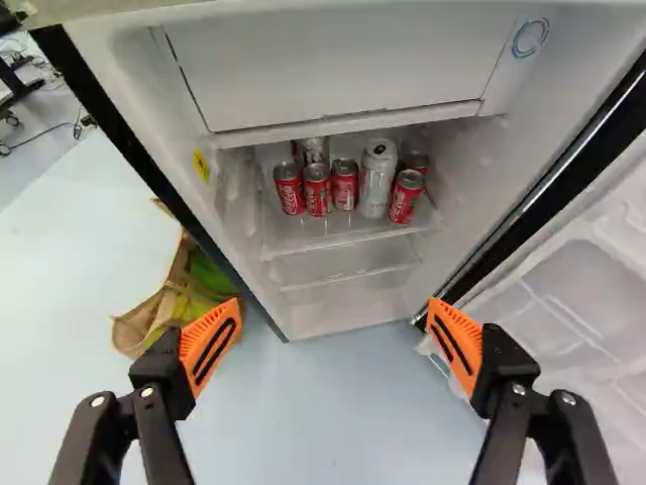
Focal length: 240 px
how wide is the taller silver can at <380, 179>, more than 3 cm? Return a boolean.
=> true
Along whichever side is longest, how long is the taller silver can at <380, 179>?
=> 15.8 cm
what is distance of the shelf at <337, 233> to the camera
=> 49.2 cm
